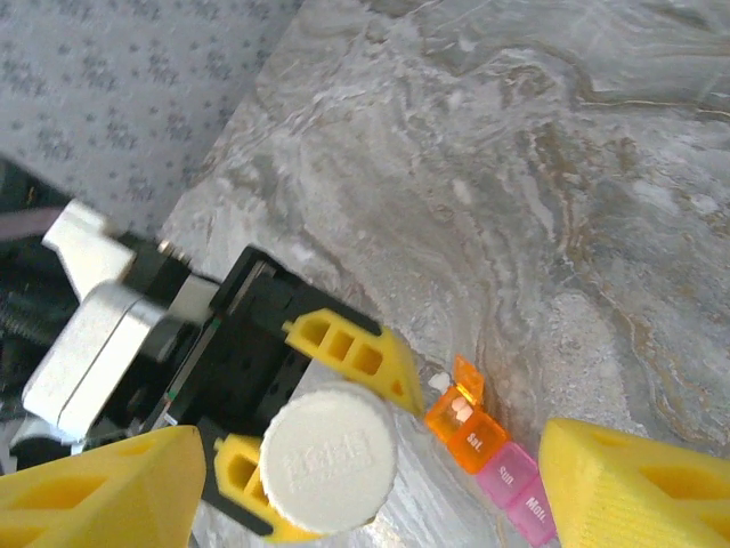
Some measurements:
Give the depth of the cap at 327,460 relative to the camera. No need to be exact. approximately 0.13 m
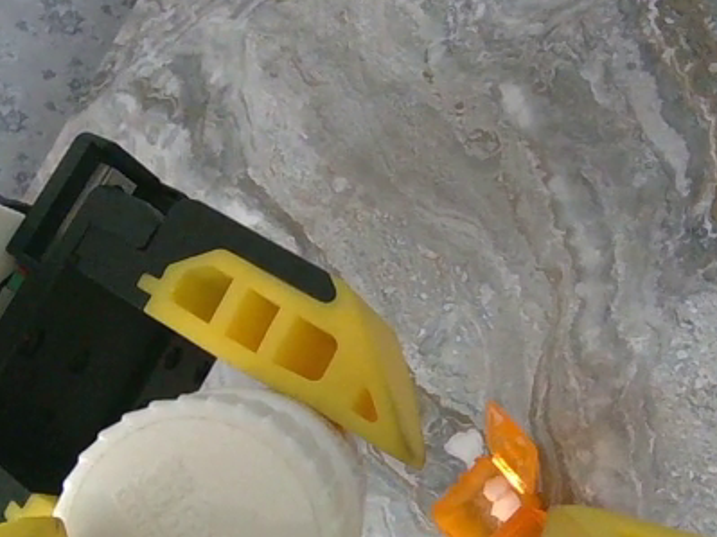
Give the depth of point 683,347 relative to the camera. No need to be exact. approximately 0.30 m
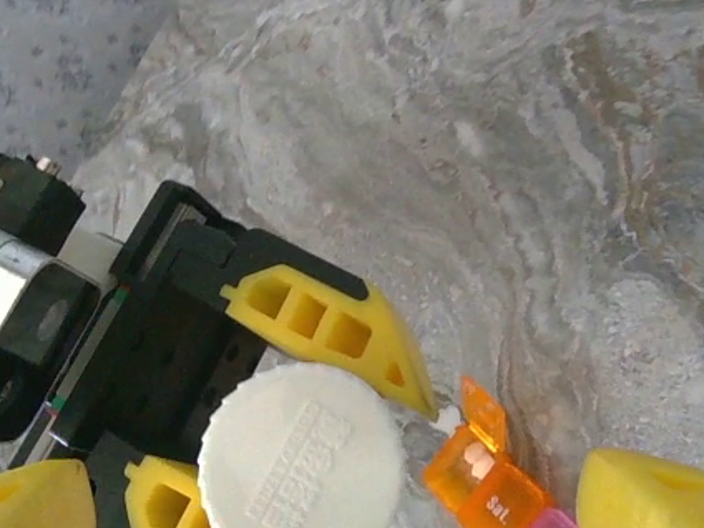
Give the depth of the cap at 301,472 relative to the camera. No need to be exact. approximately 0.13 m
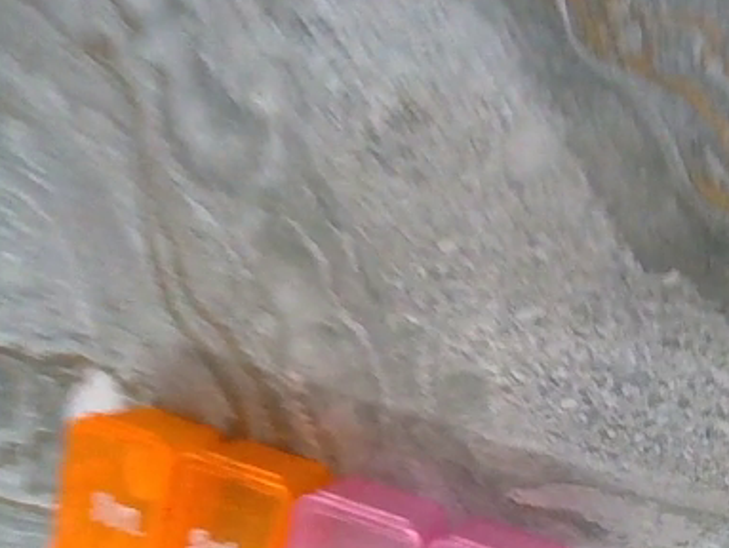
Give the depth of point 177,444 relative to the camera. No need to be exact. approximately 0.17 m
